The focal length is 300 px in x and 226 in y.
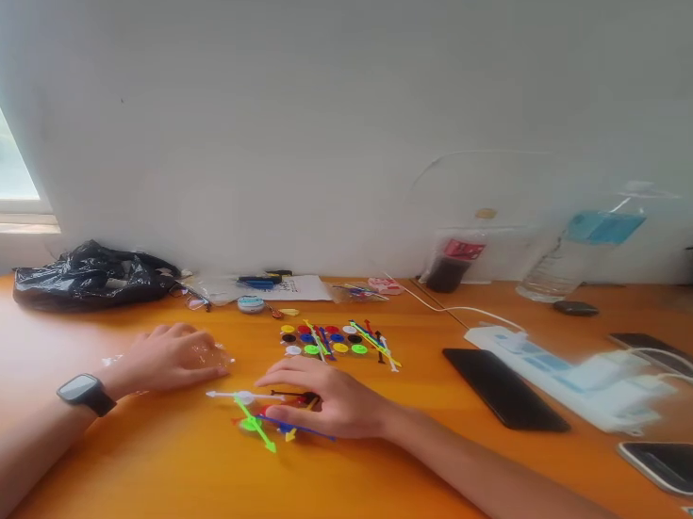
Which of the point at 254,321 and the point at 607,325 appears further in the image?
the point at 607,325

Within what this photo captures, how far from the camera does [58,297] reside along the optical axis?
0.41 meters

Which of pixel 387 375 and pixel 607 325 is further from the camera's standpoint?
pixel 607 325

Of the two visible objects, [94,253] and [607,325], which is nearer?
[94,253]

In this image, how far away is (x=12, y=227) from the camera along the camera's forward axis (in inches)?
21.34

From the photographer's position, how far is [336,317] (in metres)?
0.59

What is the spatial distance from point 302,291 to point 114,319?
39.1cm

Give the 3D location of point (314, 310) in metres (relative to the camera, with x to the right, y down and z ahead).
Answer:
(-0.062, 0.135, 0.597)

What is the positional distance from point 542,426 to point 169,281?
0.64 metres

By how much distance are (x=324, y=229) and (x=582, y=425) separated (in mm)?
555

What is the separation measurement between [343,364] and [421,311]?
269 millimetres

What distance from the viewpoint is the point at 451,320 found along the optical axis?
2.165ft

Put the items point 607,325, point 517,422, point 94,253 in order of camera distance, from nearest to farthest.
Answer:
1. point 517,422
2. point 94,253
3. point 607,325

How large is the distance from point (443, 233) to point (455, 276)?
132mm

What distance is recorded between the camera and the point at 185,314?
496 mm

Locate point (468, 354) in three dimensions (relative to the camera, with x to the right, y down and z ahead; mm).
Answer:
(186, 206, 547)

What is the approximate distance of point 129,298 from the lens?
0.47 metres

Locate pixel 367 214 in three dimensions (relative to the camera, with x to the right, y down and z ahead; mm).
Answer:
(36, -128, 716)

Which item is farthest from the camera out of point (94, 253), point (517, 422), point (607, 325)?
point (607, 325)

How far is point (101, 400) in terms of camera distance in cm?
23.5

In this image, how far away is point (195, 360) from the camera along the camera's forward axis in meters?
0.35

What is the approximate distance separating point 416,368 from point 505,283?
1.675 ft

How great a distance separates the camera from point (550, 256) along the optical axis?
83.8 cm
